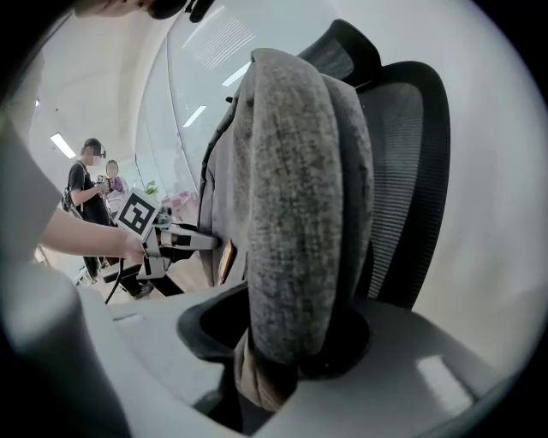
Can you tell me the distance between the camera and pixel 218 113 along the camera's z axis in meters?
0.497

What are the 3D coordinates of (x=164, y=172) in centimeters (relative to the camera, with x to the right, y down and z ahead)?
(-128.5, -54.1, 118.3)

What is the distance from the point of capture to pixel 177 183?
1070mm

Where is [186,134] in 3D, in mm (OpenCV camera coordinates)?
(-623, -589, 702)

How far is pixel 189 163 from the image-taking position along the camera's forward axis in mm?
823

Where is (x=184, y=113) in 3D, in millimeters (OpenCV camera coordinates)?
(-615, -715, 619)

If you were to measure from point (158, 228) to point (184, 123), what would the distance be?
935 mm

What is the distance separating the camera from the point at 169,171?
1.076 metres

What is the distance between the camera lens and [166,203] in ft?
2.630

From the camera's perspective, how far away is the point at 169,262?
204 millimetres

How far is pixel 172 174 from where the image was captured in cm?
105.8

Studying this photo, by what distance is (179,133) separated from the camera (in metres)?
0.736

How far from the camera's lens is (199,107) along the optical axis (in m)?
0.538
